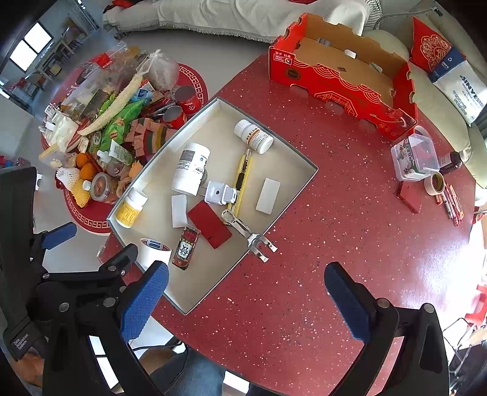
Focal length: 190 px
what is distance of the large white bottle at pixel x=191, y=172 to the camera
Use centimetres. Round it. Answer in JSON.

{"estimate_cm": 24}

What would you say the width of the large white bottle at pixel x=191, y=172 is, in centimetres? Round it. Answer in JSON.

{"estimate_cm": 4}

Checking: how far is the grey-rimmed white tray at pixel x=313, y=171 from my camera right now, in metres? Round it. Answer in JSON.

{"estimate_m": 0.26}

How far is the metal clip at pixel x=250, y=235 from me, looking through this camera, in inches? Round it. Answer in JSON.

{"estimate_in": 9}

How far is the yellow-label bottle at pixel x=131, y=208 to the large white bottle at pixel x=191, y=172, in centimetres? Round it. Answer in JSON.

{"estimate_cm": 12}

